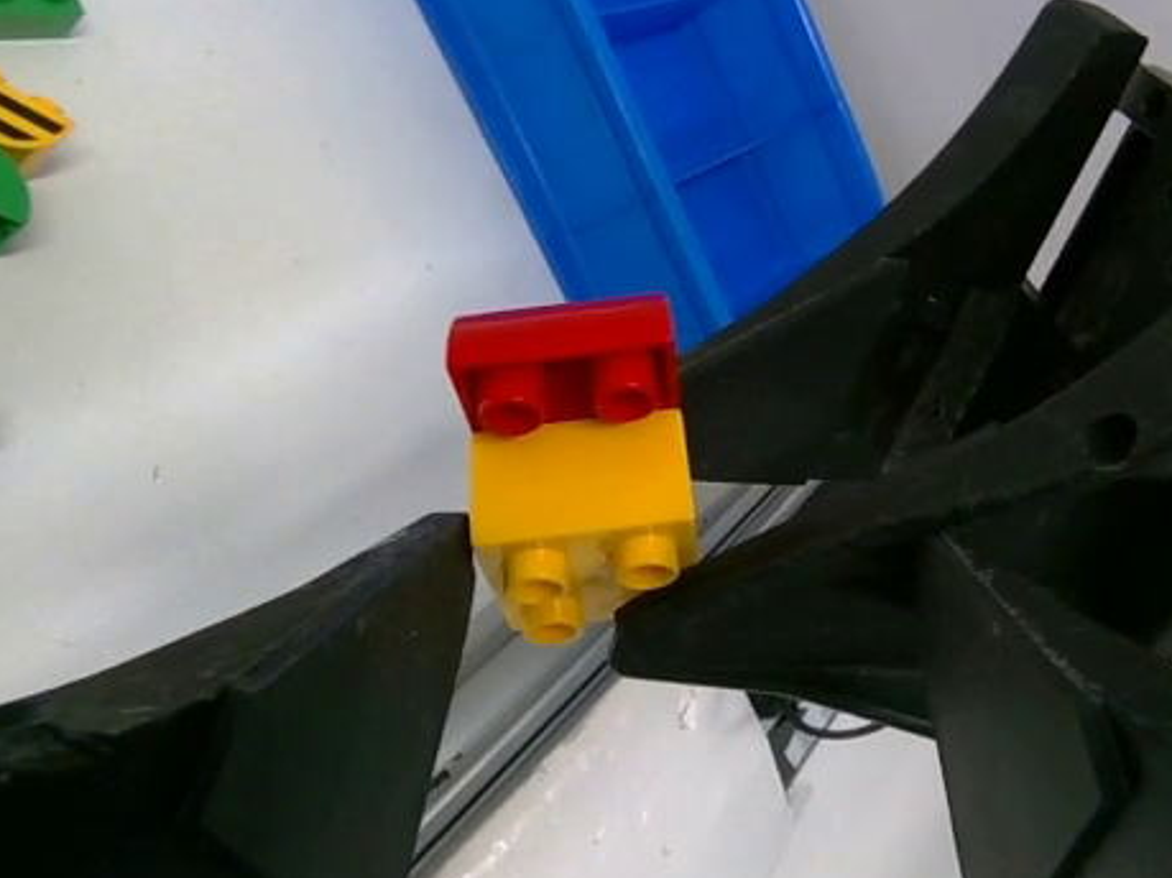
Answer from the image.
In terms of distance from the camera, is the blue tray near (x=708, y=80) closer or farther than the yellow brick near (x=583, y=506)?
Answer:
Farther
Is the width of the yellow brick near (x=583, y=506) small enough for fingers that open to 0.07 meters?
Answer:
Yep
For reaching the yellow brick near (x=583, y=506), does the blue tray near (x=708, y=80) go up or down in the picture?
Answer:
Down
